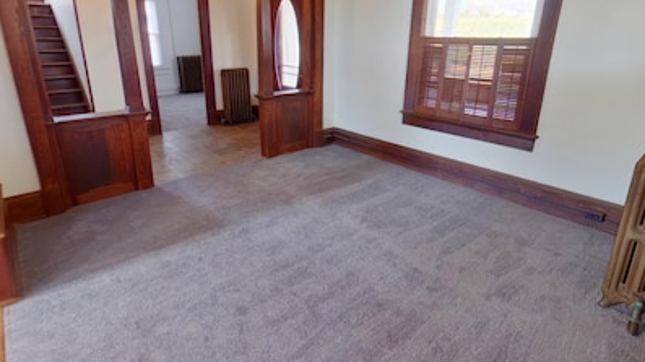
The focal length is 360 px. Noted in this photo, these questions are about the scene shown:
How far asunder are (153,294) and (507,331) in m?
1.89

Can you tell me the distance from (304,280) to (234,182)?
1.66 m

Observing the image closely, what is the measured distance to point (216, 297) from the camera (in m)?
2.07

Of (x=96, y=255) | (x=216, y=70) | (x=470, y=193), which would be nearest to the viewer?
(x=96, y=255)

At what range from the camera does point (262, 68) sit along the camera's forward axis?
12.9 ft

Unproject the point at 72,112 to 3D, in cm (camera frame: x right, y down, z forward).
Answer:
(-297, -82, 406)

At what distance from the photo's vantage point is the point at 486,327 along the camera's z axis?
194 cm

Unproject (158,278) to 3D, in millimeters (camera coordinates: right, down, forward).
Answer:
(-1002, 579, 2203)

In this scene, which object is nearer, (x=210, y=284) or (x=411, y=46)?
(x=210, y=284)

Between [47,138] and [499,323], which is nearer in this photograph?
[499,323]

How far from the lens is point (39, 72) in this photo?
99.3 inches

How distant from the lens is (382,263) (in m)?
2.40

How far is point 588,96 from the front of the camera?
107 inches

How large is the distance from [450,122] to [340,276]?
2055 mm

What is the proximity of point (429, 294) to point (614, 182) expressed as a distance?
1802mm

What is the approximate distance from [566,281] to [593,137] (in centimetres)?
121

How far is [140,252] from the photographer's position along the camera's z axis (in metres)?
2.44

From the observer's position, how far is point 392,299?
2099 mm

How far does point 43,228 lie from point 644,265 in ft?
12.4

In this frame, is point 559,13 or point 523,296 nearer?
point 523,296

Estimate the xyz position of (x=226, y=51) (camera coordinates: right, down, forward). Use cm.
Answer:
(-161, -219, 575)

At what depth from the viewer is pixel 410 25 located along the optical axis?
3558 millimetres

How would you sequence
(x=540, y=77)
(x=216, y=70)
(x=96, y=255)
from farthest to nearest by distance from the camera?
(x=216, y=70), (x=540, y=77), (x=96, y=255)
